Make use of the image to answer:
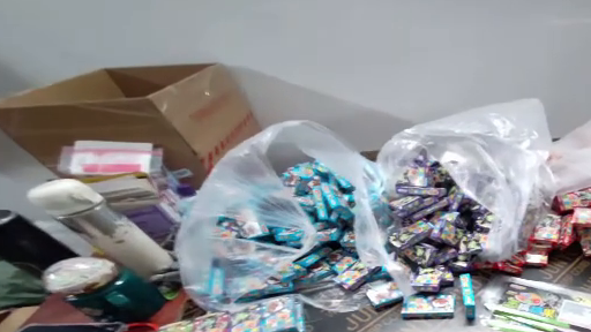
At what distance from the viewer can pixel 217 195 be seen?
63.0 cm

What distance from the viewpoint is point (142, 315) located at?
2.234 feet

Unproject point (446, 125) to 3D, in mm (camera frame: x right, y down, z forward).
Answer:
(257, -114, 681)

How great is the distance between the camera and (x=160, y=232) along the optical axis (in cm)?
83.1

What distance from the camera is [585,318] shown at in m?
0.386

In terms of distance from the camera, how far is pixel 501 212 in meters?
0.534

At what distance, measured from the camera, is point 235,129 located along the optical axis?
44.98 inches

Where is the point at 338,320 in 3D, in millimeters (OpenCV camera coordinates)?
(43, 315, 563)

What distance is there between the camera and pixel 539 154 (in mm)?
564

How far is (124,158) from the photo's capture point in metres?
0.920

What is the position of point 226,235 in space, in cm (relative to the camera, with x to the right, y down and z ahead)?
(-12.0, 16.3, 75.1)

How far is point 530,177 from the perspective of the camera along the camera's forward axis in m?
0.548
